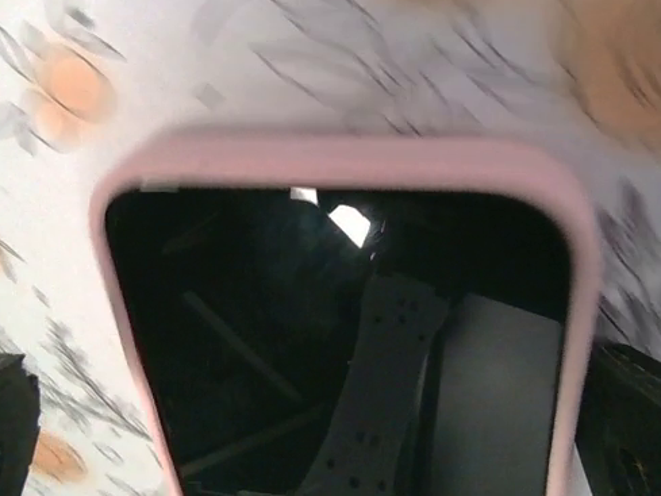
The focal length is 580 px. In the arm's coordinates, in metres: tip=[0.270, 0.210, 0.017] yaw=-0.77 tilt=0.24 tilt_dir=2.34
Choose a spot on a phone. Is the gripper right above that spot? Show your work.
Phone: at (352, 279)
Spot straight below the gripper: (321, 357)
Error right in the picture ≈ 0.005 m
Error up in the picture ≈ 0.016 m
Picture right, in the arm's axes = (cos(yaw), sin(yaw)) = (cos(-0.77), sin(-0.77)) = (0.718, -0.696)
Picture up, in the arm's axes = (-sin(yaw), cos(yaw)) = (0.696, 0.718)
Move = error right × picture right + error up × picture up = 0.005 × (0.718, -0.696) + 0.016 × (0.696, 0.718) = (0.015, 0.008) m
New position = tip + move = (0.270, 0.210) + (0.015, 0.008) = (0.285, 0.218) m
Distance to move = √(0.015² + 0.008²) = 0.017 m
Lined up (within 0.02 m)? 0.017 < 0.02, so yes
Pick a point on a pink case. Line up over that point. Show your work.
Pink case: at (464, 164)
Spot straight below the gripper: (321, 357)
Error right in the picture ≈ 0.021 m
Error up in the picture ≈ 0.037 m
Picture right, in the arm's axes = (cos(yaw), sin(yaw)) = (cos(-0.77), sin(-0.77)) = (0.718, -0.696)
Picture up, in the arm's axes = (-sin(yaw), cos(yaw)) = (0.696, 0.718)
Move = error right × picture right + error up × picture up = 0.021 × (0.718, -0.696) + 0.037 × (0.696, 0.718) = (0.041, 0.012) m
New position = tip + move = (0.270, 0.210) + (0.041, 0.012) = (0.311, 0.222) m
Distance to move = √(0.041² + 0.012²) = 0.043 m
Lined up already (within 0.02 m)? 0.043 ≥ 0.02, so no
